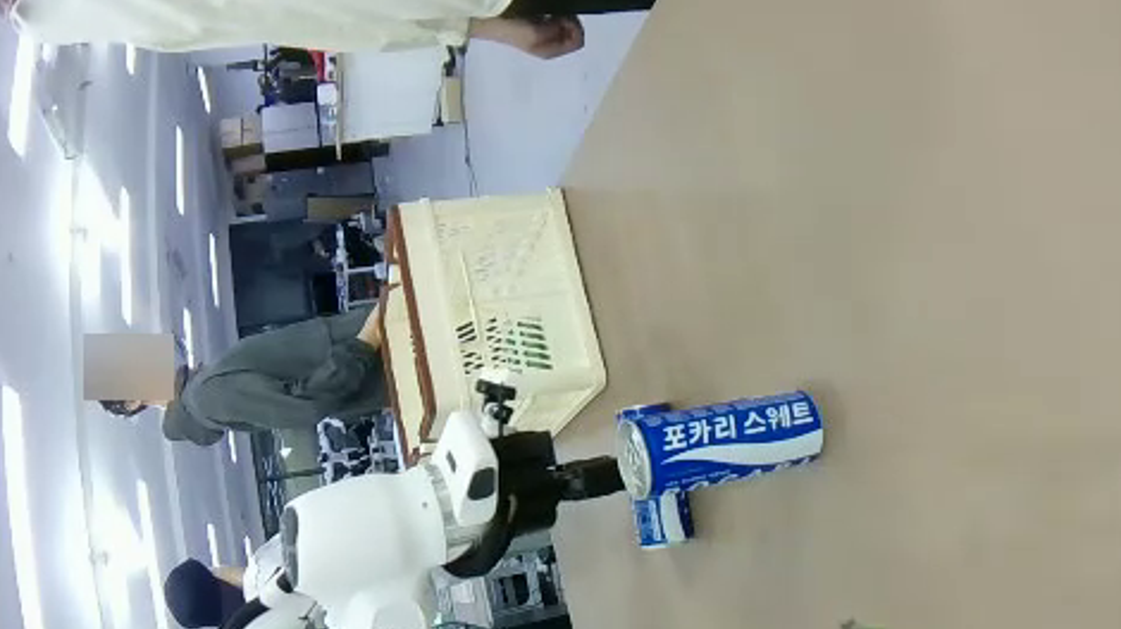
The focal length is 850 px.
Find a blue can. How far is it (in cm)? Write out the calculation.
Location: (714, 444)
Edges: (618, 458), (821, 432)
Size in the image = √((821 - 618)² + (458 - 432)²) = 205 px
Real size ≈ 13.8 cm
Depth = focal length · real size / size in the image = 850 · 13.8 / 205 = 57.2 cm
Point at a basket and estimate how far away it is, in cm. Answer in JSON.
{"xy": [492, 306], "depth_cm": 92.8}
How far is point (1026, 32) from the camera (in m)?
0.339
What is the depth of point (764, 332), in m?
0.623
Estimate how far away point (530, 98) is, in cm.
347.7
